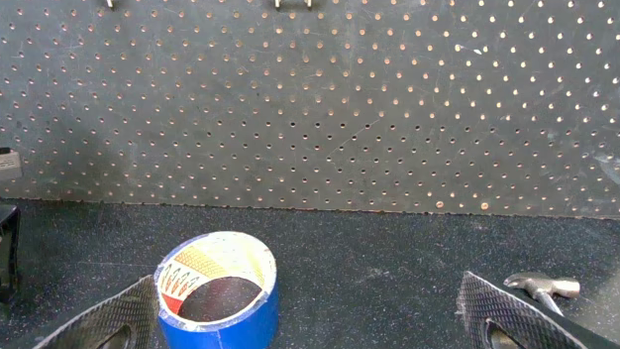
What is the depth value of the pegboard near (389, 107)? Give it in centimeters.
32.3
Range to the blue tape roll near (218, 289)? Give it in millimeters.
281
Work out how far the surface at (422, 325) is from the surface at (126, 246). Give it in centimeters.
28.9
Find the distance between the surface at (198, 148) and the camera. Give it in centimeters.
35.5
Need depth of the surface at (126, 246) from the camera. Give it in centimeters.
32.7
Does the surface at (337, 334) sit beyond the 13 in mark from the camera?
No
